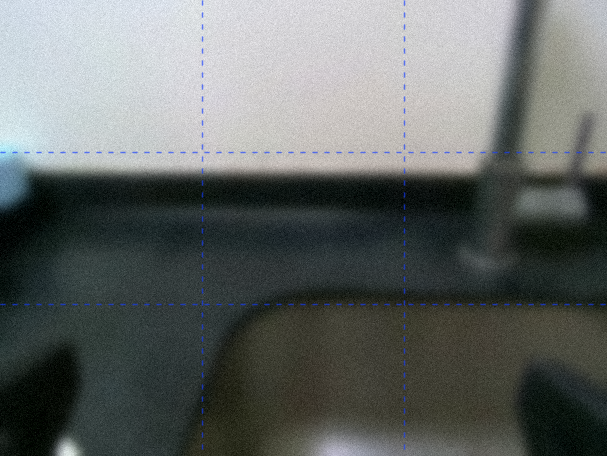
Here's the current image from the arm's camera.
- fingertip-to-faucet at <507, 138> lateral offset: Right 14 cm.
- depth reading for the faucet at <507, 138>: 33 cm.
